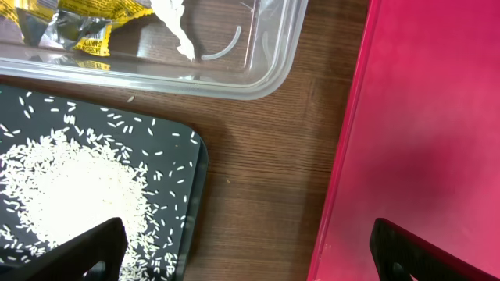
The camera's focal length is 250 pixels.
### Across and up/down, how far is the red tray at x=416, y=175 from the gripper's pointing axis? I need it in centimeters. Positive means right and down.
16, 6

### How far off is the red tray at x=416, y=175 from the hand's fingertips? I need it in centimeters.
22

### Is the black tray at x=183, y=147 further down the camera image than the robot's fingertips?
no

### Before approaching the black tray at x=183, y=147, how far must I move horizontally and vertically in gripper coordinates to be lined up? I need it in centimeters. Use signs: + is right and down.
-6, 3

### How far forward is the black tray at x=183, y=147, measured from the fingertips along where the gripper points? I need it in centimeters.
12

